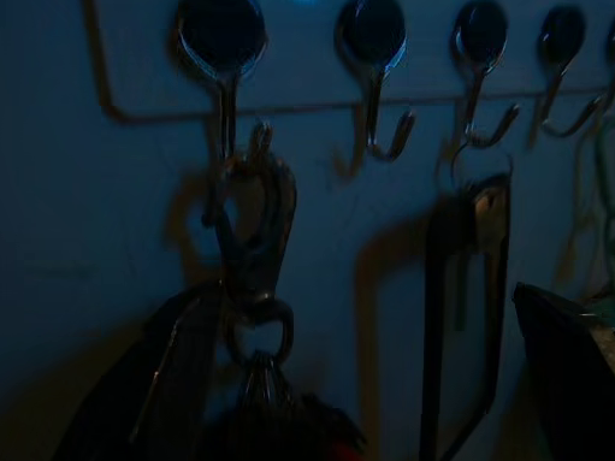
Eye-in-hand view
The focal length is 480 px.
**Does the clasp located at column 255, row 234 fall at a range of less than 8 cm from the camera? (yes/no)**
no

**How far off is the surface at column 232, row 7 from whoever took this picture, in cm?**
~10.2 cm

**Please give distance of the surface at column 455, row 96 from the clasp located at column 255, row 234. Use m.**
~0.078 m

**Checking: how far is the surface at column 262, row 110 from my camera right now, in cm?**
~11.5 cm

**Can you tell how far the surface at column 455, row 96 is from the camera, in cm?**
~14.7 cm

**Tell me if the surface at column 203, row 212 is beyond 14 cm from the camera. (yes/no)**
no

